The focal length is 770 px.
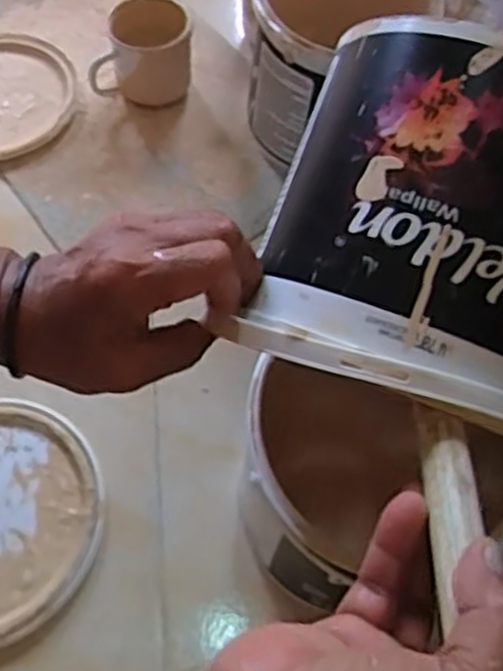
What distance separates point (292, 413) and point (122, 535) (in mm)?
180

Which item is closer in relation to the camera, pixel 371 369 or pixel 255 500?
pixel 371 369

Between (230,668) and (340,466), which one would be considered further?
(340,466)

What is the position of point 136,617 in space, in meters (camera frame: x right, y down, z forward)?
(-0.083, 0.202, 0.627)

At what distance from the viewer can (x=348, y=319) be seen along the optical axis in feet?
1.198

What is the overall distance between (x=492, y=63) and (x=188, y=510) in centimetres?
43.2

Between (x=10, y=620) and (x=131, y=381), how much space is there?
0.292 metres

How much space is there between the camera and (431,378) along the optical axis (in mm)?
353

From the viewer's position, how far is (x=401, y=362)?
1.158 feet

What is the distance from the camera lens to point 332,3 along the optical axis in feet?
2.564

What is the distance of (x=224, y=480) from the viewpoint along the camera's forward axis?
0.658 meters

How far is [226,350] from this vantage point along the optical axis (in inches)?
27.55

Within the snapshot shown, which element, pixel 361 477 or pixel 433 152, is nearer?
pixel 433 152

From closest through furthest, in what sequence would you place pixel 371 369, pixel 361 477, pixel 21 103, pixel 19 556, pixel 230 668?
pixel 230 668 → pixel 371 369 → pixel 361 477 → pixel 19 556 → pixel 21 103

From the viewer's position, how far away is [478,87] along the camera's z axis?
0.360 m

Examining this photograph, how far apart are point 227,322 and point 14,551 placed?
0.340m

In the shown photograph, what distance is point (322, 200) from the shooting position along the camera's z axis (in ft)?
1.294

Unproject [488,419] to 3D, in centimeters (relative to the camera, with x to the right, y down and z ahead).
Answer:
(10.9, 3.7, 36.2)

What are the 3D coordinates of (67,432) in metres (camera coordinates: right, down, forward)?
(-0.150, 0.076, 0.668)

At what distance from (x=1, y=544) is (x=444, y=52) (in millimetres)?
490

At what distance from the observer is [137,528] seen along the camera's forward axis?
655 millimetres

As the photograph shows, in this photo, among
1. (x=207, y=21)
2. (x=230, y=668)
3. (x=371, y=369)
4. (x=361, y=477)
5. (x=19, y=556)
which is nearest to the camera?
(x=230, y=668)

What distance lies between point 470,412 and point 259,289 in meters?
0.121
